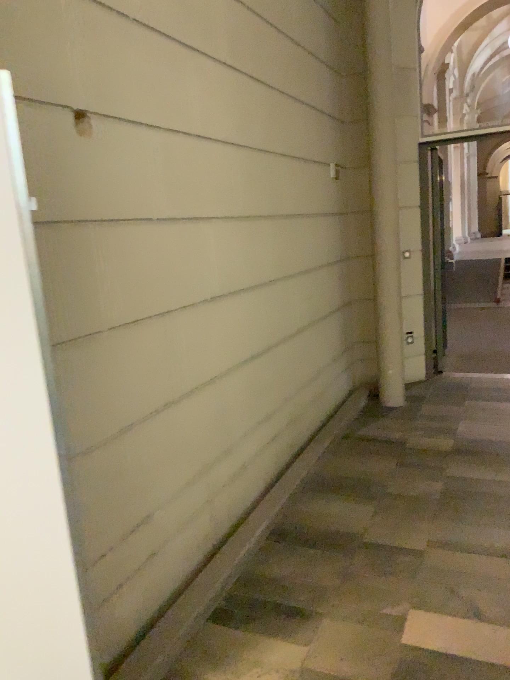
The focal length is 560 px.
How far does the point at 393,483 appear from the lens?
3.32 metres

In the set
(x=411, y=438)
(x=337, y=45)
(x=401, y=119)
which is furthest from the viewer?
(x=337, y=45)

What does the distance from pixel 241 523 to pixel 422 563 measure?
94cm

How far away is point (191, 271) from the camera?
2662 millimetres

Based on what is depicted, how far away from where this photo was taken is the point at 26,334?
1.33m

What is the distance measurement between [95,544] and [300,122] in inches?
122

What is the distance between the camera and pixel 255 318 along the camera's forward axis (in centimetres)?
333

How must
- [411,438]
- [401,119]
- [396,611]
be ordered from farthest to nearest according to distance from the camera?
1. [401,119]
2. [411,438]
3. [396,611]

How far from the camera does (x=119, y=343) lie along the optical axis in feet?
7.18

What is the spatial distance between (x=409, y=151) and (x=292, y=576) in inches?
128

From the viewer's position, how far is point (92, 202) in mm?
2033

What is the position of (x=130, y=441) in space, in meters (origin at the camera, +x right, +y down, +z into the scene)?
(-0.49, 0.43, 2.25)

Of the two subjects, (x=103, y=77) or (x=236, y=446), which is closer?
(x=103, y=77)

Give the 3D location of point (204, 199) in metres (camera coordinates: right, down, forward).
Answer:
(-0.24, -0.66, 2.77)

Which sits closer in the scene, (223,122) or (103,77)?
(103,77)

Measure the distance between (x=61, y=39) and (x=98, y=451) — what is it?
56.0 inches

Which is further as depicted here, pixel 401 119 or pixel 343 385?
pixel 343 385

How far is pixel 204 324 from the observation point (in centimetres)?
279

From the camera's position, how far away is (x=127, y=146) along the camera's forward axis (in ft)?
7.27

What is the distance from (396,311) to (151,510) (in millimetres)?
2877

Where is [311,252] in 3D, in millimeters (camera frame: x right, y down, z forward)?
(422, -595, 4184)

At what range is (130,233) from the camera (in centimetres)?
224

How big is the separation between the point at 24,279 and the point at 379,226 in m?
3.56
